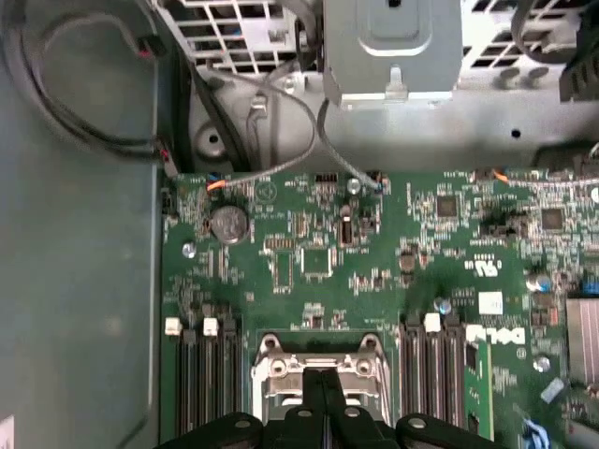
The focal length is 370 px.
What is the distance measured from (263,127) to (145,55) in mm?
79

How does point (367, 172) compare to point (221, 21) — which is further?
point (367, 172)

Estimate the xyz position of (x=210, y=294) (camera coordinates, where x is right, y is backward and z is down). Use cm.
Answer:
(-5.1, -21.0, 3.7)

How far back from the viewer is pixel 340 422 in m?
0.10

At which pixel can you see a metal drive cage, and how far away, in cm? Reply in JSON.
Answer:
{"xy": [393, 48], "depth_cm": 13.0}

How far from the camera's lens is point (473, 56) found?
20.4 cm

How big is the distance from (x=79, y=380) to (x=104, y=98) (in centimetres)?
11.6

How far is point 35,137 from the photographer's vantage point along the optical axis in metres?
0.12

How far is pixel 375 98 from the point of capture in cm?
13.2

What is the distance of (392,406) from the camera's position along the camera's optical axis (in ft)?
0.66

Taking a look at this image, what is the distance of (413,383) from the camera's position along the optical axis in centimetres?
19.9

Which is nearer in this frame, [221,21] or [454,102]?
[221,21]

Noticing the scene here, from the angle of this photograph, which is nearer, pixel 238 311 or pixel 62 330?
pixel 62 330

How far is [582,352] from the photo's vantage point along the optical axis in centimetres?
19.1

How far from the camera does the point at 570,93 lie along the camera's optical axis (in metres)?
0.16

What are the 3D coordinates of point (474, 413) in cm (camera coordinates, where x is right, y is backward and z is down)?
(8.7, -18.3, 9.2)

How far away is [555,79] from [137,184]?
25.1 cm

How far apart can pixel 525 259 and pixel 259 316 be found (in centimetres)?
15.1
